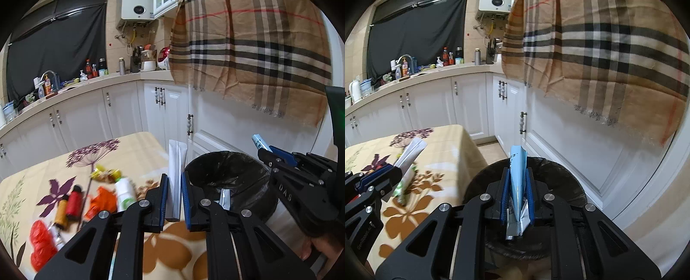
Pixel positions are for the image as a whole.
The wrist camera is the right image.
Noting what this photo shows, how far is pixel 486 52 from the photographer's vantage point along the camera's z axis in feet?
4.218

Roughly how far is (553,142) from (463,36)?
1.597m

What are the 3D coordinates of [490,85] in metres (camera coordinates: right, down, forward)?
(-0.238, -0.458, 1.049)

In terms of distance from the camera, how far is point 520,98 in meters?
0.639

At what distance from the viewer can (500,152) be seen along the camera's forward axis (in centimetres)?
121.6

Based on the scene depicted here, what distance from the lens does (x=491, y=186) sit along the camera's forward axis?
0.092 metres

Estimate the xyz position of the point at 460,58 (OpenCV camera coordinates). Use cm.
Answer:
(-68.7, -95.2, 125.7)

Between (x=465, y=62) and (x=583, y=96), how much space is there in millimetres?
1518

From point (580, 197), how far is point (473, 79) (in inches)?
42.01

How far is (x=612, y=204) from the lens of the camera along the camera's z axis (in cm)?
26.1

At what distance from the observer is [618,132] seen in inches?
9.21

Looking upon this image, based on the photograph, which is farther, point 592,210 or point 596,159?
point 596,159

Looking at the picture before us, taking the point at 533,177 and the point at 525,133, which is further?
the point at 525,133

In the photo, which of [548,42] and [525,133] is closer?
[548,42]

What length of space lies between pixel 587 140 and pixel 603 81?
175 millimetres

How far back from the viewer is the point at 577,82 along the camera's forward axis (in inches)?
9.98

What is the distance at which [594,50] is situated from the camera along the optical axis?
0.185 m
